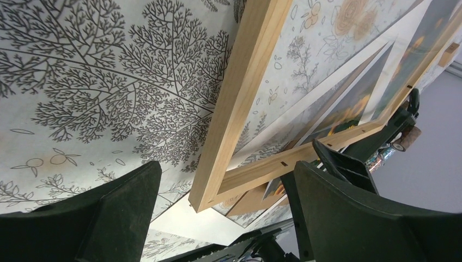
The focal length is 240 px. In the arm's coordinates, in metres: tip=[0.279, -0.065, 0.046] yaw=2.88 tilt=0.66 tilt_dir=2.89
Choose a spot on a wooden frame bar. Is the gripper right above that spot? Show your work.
Wooden frame bar: at (218, 184)
Where the gripper would land: (216, 149)
Gap right in the image ≈ -0.003 m
Gap up in the image ≈ -0.038 m
Image right, in the arm's axes = (cos(yaw), sin(yaw)) = (cos(2.88), sin(2.88)) = (-0.966, 0.259)
Image up, in the arm's axes = (-sin(yaw), cos(yaw)) = (-0.259, -0.966)
Move = gap right * image right + gap up * image up = -0.003 * (-0.966, 0.259) + (-0.038) * (-0.259, -0.966) = (0.013, 0.036) m
New position = tip + move = (0.279, -0.065) + (0.013, 0.036) = (0.292, -0.029) m
Length of the move = sqrt(0.013^2 + 0.036^2) = 0.038 m
Lined up (within 0.02 m)? 0.038 >= 0.02, so no
